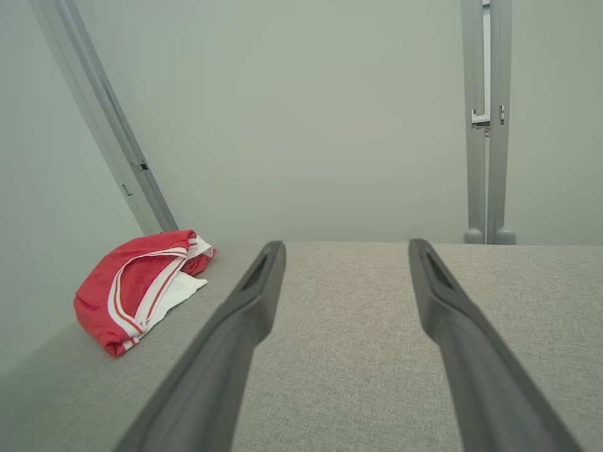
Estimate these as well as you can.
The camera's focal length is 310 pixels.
1. Determine whether the surface at (x=304, y=113) is positioned farther from the camera than the surface at (x=473, y=322).
Yes.
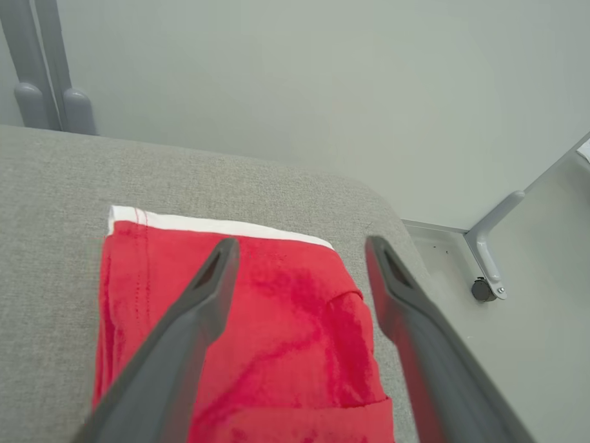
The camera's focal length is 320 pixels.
2. Determine whether the garment at (x=291, y=339) is positioned farther from the camera than the wheeled frame leg at (x=482, y=249).
No.
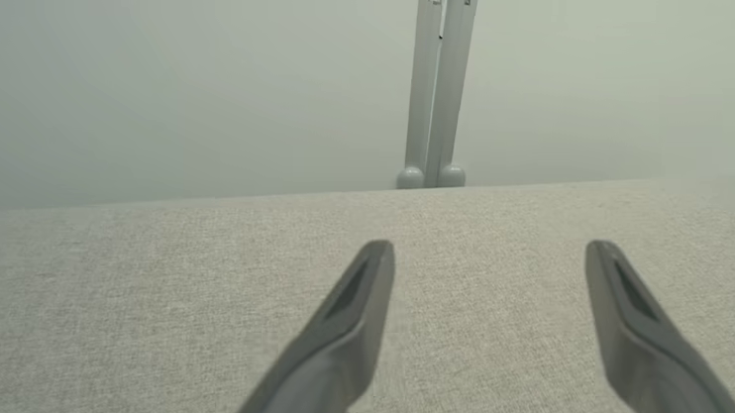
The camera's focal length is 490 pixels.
3. Determine whether the surface at (x=686, y=260) is positioned farther from the camera than the surface at (x=534, y=65).
No.
